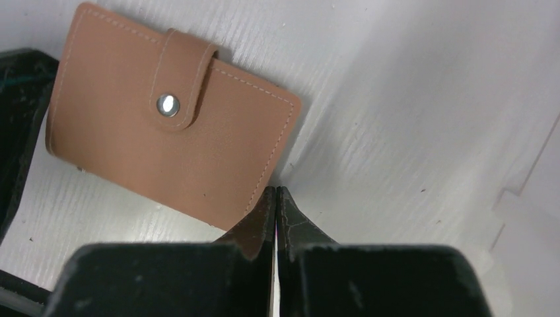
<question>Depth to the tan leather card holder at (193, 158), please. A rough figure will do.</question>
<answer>The depth is 13 centimetres.</answer>
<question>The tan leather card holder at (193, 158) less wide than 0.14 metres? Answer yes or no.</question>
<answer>yes</answer>
